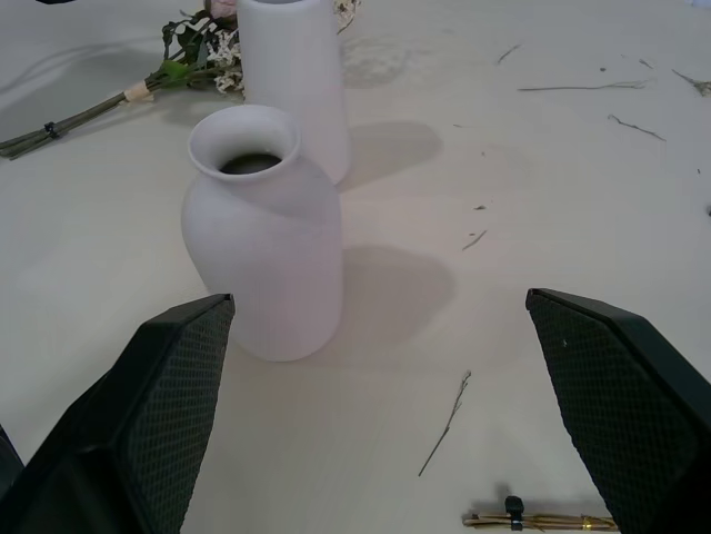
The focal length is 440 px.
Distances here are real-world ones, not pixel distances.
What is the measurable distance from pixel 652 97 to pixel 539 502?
0.41m

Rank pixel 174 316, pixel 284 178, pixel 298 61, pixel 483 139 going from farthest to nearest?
1. pixel 483 139
2. pixel 298 61
3. pixel 284 178
4. pixel 174 316

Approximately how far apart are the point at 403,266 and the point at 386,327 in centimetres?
5.0

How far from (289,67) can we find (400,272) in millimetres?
150

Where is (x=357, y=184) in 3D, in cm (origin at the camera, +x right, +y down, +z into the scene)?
(0.8, -6.5, 35.4)

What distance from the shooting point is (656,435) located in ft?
0.20

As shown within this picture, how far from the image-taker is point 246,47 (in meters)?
0.28

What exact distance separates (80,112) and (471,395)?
40.2cm

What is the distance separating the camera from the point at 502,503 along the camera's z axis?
21.6 cm

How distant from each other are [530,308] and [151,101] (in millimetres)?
427

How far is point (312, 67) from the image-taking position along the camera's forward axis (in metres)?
0.28

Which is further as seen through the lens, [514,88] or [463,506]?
[514,88]

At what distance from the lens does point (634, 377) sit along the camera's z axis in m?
0.07

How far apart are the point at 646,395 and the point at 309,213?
0.15 meters

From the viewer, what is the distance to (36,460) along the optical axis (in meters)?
0.05

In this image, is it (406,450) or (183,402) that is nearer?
(183,402)

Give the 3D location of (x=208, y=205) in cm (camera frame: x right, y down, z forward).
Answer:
(-6.0, -2.6, 18.8)

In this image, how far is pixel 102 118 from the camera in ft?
1.32

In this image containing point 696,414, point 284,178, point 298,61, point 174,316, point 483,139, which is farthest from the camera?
point 483,139

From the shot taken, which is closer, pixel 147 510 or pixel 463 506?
pixel 147 510

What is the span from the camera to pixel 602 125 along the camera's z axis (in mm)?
404

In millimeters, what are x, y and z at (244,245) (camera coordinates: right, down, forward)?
(-45, -9, 192)

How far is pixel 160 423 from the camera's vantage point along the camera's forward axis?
0.212 feet
